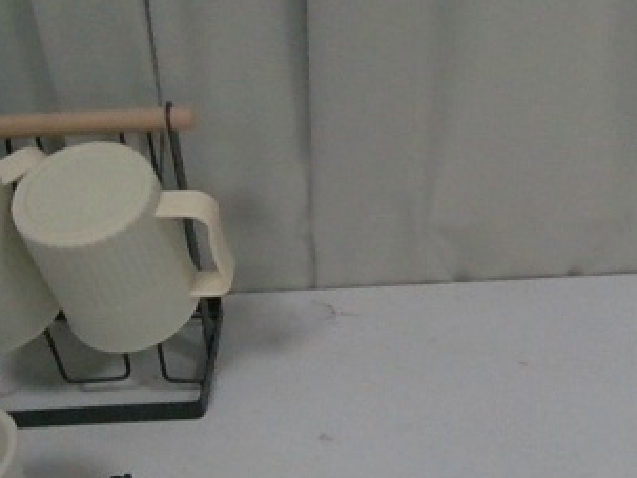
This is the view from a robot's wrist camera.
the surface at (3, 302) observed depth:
0.46 metres
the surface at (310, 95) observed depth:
0.56 metres
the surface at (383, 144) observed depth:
0.58 metres
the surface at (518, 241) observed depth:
0.63 metres
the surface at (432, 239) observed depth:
0.63 metres
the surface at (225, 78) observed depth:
0.55 metres
